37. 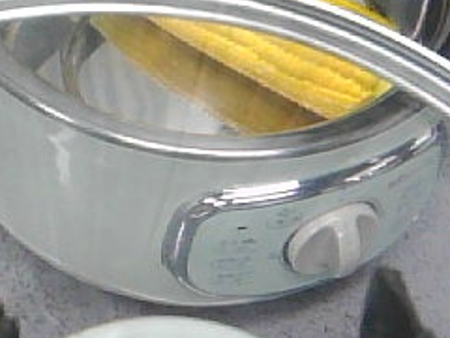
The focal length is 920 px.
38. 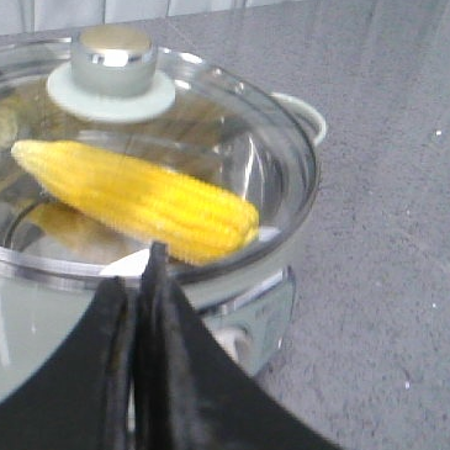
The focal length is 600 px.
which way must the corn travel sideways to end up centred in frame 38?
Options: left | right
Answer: right
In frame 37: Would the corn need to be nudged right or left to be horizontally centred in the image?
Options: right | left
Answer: left
